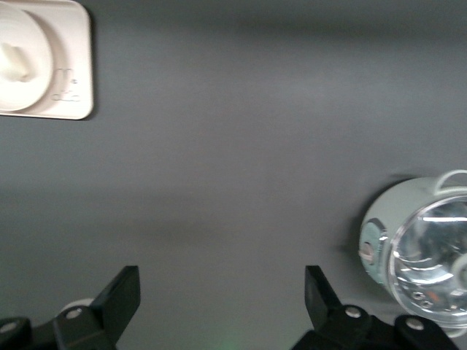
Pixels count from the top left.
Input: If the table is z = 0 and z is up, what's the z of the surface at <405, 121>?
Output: Its height is 0.0 cm.
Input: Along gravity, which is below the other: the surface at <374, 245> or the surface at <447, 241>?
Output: The surface at <447, 241> is lower.
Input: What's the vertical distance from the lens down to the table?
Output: The camera is at 57.5 cm.
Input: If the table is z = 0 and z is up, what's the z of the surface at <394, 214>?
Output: Its height is 9.3 cm.
